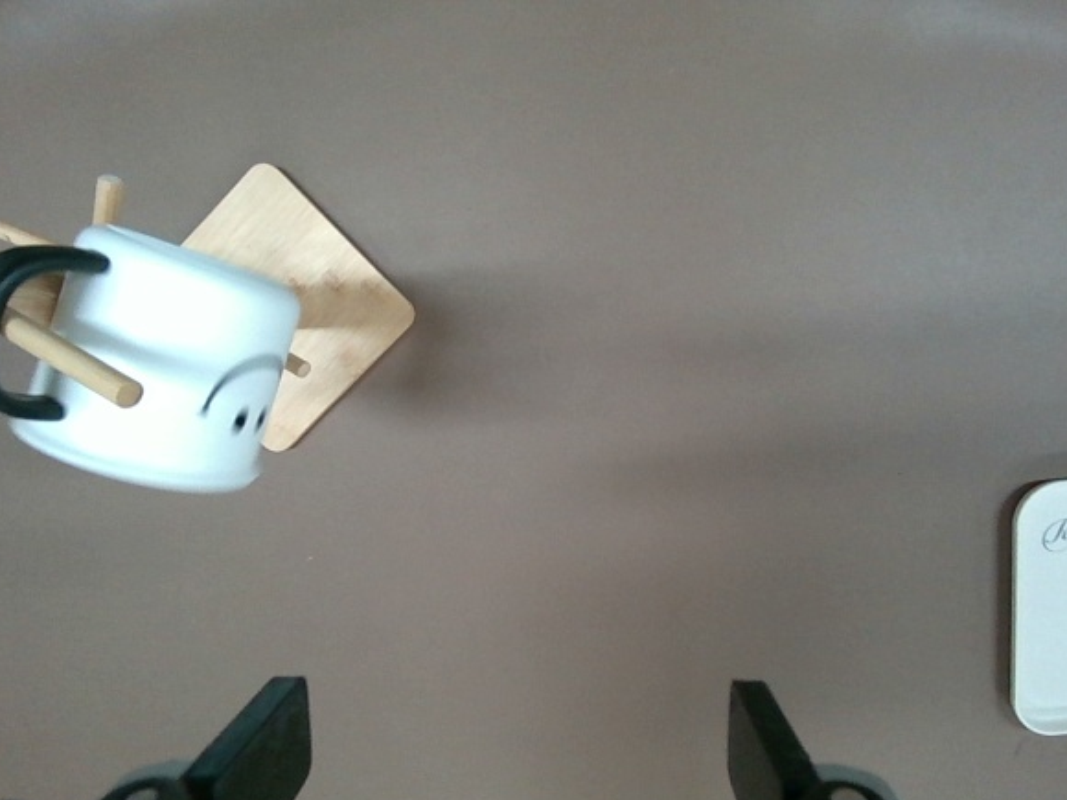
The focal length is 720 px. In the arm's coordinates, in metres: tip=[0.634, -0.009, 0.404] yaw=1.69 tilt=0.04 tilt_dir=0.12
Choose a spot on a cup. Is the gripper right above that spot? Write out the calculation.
Cup: at (188, 322)
Spot straight below the gripper: (552, 460)
Error right in the picture ~ -0.133 m
Error up in the picture ~ 0.100 m
Picture right, in the arm's axes = (cos(yaw), sin(yaw)) = (cos(1.69), sin(1.69)) = (-0.119, 0.993)
Picture up, in the arm's axes = (-sin(yaw), cos(yaw)) = (-0.993, -0.119)
Move = error right * picture right + error up * picture up = -0.133 * (-0.119, 0.993) + 0.100 * (-0.993, -0.119) = (-0.083, -0.144) m
Target = tip + move = (0.634, -0.009) + (-0.083, -0.144) = (0.551, -0.153) m
Length of the move = sqrt((-0.083)**2 + (-0.144)**2) = 0.166 m
Lined up (within 0.02 m)? 0.166 >= 0.02, so no
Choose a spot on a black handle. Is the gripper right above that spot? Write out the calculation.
Black handle: at (4, 271)
Spot straight below the gripper: (552, 460)
Error right in the picture ~ -0.178 m
Error up in the picture ~ 0.116 m
Picture right, in the arm's axes = (cos(yaw), sin(yaw)) = (cos(1.69), sin(1.69)) = (-0.119, 0.993)
Picture up, in the arm's axes = (-sin(yaw), cos(yaw)) = (-0.993, -0.119)
Move = error right * picture right + error up * picture up = -0.178 * (-0.119, 0.993) + 0.116 * (-0.993, -0.119) = (-0.094, -0.191) m
Target = tip + move = (0.634, -0.009) + (-0.094, -0.191) = (0.540, -0.200) m
Length of the move = sqrt((-0.094)**2 + (-0.191)**2) = 0.213 m
Lined up (within 0.02 m)? 0.213 >= 0.02, so no
